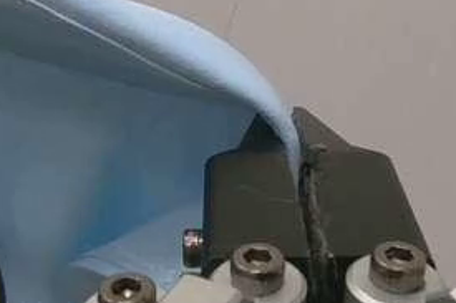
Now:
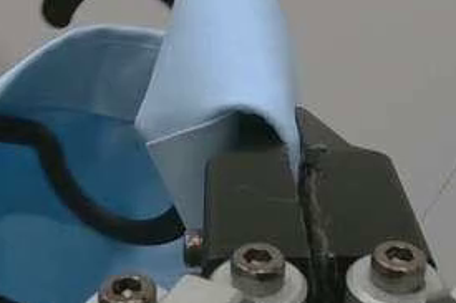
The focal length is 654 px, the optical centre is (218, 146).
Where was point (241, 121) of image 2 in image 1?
moved
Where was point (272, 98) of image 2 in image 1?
moved
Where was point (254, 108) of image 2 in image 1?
moved
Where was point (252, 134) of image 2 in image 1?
moved
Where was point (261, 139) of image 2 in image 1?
moved
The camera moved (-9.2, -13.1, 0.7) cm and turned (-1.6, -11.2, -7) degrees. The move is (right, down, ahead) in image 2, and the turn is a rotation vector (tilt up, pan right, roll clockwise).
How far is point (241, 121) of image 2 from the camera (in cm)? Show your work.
In image 1: it moved, so can't triangulate
Depth by eye ≈ 18.5 cm
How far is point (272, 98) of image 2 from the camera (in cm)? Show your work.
In image 1: it moved, so can't triangulate
Depth by eye ≈ 18.2 cm
